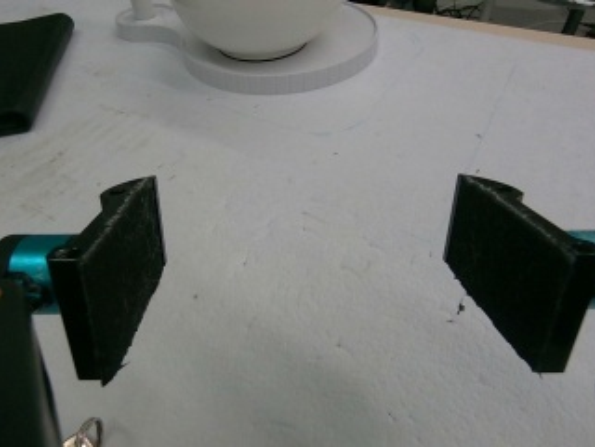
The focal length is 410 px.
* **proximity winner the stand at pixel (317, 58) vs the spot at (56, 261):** The spot at (56, 261)
